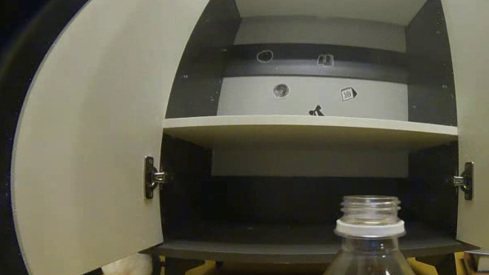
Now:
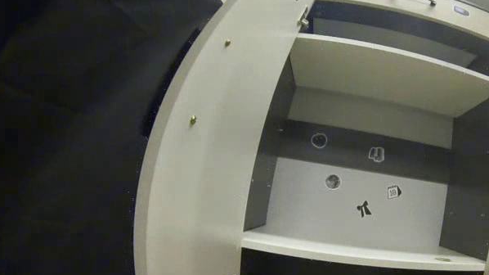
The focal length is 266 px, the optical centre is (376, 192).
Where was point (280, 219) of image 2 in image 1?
hidden
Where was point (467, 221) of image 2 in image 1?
[430, 109]
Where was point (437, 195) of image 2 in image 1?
[396, 94]
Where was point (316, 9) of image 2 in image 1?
out of view
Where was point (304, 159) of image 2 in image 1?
[251, 75]
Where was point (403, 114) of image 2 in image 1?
[350, 27]
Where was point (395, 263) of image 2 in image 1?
[339, 124]
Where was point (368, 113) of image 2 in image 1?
[313, 28]
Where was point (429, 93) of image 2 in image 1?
[371, 0]
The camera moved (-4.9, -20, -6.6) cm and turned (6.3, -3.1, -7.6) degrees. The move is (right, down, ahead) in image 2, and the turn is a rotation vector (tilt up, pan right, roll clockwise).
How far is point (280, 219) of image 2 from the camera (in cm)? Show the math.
In image 1: hidden, so can't triangulate
Estimated depth ≈ 63.9 cm
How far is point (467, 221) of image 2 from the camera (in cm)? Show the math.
In image 1: (430, 109)
Lens distortion: too large to triangulate
Estimated depth ≈ 59.0 cm
